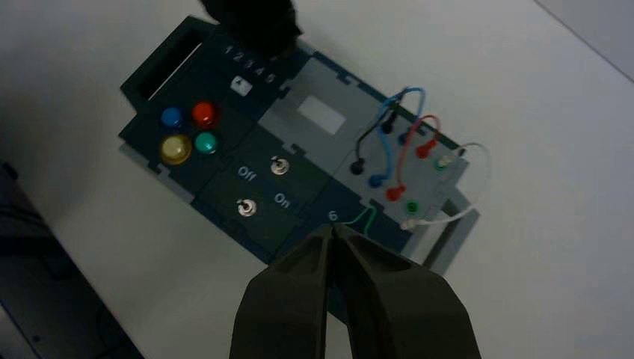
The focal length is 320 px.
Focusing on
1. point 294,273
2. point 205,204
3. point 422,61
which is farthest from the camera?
point 422,61

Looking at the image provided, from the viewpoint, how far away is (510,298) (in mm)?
387

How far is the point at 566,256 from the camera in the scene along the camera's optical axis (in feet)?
1.313

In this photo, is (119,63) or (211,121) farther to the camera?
(119,63)

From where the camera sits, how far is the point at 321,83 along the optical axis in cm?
35.2

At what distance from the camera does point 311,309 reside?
7.2 cm

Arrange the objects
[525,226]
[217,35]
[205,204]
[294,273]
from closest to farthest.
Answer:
[294,273] < [205,204] < [217,35] < [525,226]

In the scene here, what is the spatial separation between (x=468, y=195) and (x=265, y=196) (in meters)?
0.267

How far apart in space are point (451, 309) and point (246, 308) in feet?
0.152

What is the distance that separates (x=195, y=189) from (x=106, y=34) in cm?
31.4

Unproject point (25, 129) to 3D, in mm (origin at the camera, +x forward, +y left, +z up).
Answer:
(423, 389, 65)

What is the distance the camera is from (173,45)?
0.358 metres

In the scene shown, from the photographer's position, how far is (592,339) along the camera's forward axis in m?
0.379

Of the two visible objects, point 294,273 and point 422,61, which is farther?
point 422,61

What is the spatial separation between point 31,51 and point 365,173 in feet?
1.643

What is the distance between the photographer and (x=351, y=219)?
1.054ft

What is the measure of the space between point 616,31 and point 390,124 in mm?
409

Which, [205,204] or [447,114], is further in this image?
[447,114]

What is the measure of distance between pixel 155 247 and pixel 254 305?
37.3 centimetres

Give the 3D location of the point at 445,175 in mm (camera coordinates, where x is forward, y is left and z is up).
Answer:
(333, -136, 2)

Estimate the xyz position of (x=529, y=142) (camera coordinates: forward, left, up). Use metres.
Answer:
(0.433, -0.294, 0.048)

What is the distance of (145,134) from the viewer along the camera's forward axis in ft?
1.098

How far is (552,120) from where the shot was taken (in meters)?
0.441
